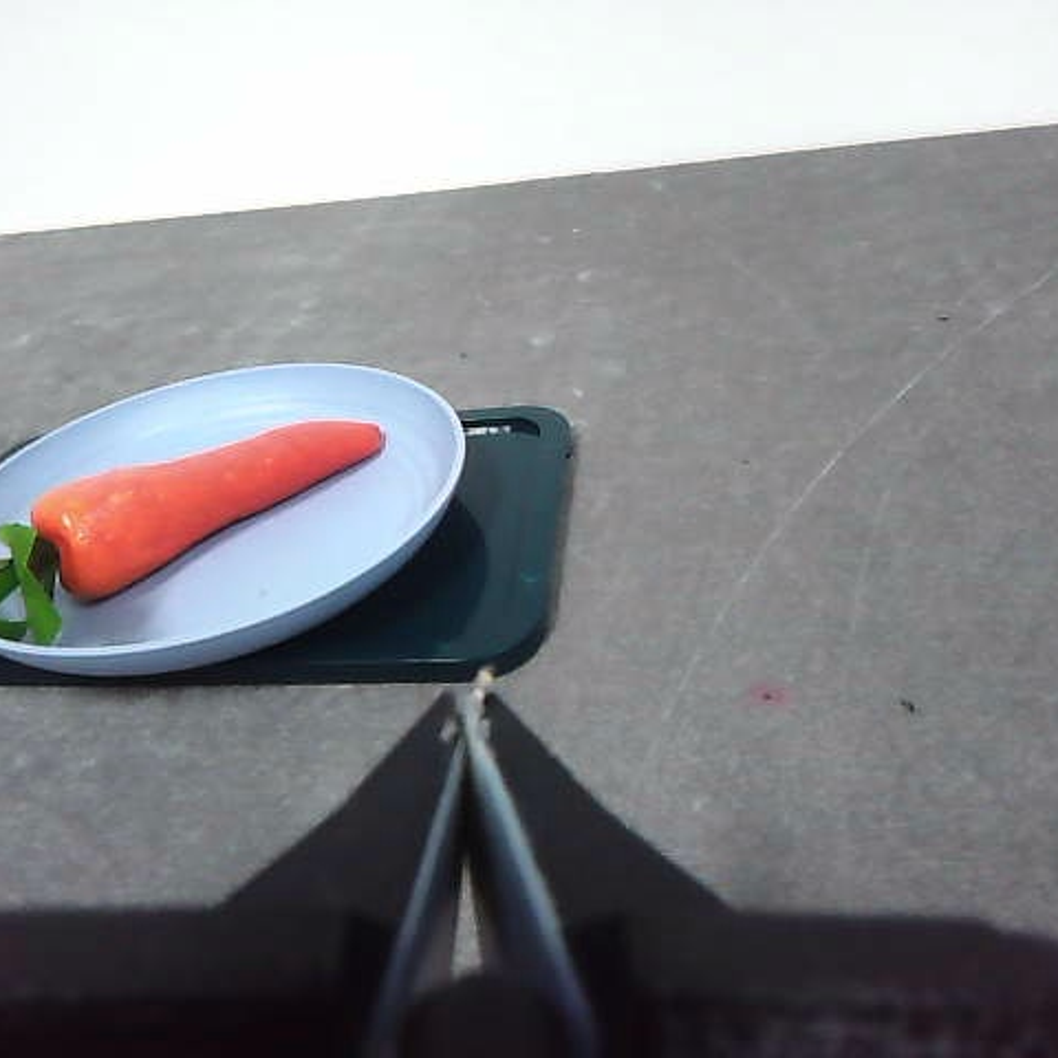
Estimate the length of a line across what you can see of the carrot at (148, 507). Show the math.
Actual size: about 11.0 cm
Edges: (60, 554), (314, 421)
Size in the image = sqrt((314 - 60)^2 + (554 - 421)^2) = 287 px
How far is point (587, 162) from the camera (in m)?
0.717
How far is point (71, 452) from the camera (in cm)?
42.3
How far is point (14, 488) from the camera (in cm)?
40.0
